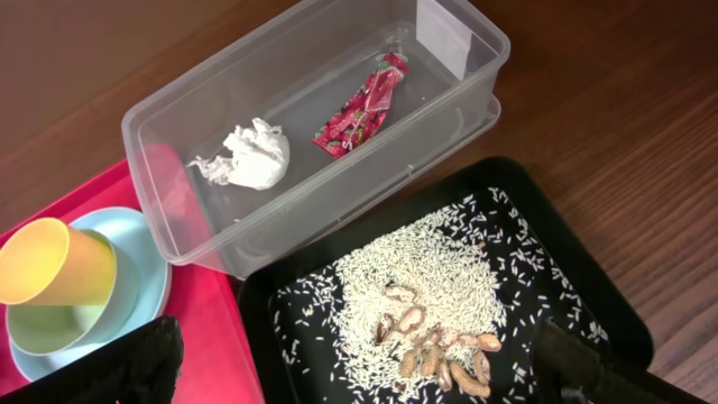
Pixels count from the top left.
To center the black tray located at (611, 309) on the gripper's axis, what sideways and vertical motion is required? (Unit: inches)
right by 7.4 inches and down by 4.4 inches
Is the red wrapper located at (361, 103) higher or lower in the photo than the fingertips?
higher
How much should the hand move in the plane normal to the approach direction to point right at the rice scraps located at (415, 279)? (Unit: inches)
right by 2.0 inches and down by 4.9 inches
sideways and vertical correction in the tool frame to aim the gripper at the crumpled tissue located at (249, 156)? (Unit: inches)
left by 4.3 inches and down by 1.6 inches
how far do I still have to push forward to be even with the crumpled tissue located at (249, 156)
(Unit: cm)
27.7 centimeters
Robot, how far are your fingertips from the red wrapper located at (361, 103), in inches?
12.8 inches
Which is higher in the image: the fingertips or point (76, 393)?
the fingertips
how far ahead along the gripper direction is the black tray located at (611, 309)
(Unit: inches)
5.4 inches
